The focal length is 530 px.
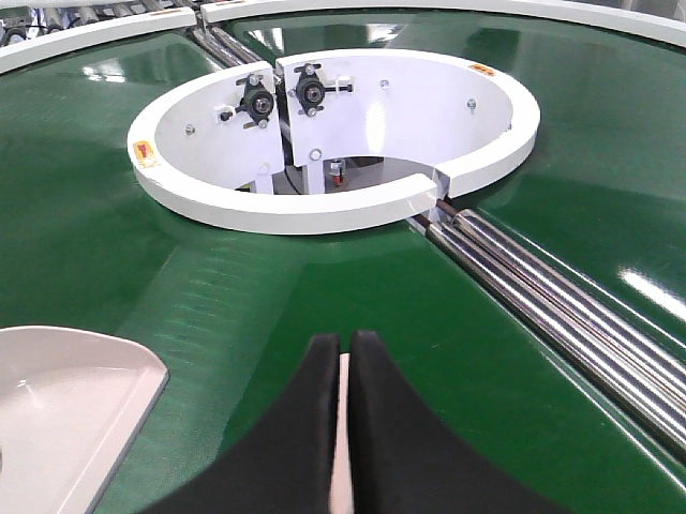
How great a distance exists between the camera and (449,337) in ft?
1.645

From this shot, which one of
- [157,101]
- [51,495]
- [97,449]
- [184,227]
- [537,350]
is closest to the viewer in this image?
[51,495]

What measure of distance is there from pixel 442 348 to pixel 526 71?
80.3 centimetres

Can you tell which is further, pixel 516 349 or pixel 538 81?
pixel 538 81

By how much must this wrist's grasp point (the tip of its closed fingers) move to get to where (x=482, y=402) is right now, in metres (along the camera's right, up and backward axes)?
(0.117, -0.105, -0.322)

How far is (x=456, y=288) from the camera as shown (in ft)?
1.823

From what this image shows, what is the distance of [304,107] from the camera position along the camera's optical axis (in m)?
1.109

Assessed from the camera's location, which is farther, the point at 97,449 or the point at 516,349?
the point at 516,349

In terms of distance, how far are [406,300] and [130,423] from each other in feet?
0.909

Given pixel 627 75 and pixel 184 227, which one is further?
pixel 627 75

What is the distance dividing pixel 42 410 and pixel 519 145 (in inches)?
24.95

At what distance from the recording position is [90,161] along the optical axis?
0.823m

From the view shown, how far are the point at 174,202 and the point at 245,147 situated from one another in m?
0.421

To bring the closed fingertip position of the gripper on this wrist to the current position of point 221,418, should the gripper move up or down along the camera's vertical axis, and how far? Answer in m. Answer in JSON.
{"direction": "down", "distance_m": 0.118}

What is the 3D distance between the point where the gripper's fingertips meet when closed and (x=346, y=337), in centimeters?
39.3

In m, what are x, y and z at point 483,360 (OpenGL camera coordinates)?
(0.127, -0.108, -0.478)

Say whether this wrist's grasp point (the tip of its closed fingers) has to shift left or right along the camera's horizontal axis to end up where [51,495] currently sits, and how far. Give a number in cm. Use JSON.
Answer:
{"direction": "left", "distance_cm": 21.3}

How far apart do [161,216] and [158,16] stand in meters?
0.929

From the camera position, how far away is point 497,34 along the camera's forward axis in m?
1.300

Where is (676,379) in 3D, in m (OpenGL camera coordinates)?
(0.285, -0.119, -0.456)

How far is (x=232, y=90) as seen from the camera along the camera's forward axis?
1008 millimetres

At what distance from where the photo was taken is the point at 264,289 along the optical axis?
0.567 m

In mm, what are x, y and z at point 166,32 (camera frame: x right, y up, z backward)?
(-461, 547, -1406)

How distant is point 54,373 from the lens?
47.9 centimetres

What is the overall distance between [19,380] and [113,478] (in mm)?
143

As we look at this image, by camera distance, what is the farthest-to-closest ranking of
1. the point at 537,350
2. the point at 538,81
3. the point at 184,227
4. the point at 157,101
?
the point at 538,81 > the point at 157,101 > the point at 184,227 > the point at 537,350

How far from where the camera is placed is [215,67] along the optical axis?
3.841 feet
